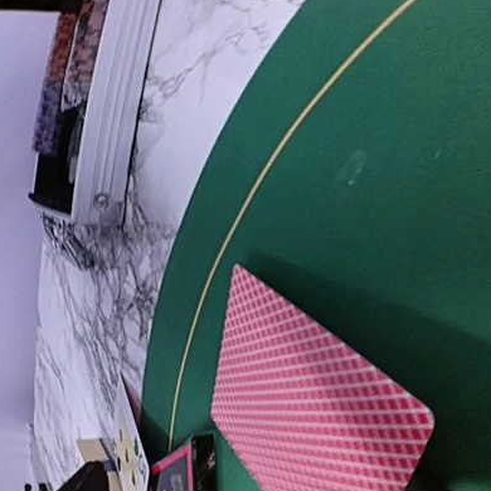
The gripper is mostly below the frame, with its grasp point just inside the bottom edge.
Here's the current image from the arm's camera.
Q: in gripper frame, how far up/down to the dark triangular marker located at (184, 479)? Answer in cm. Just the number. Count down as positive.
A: 6.0
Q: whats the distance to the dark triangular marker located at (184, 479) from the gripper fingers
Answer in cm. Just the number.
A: 7.9
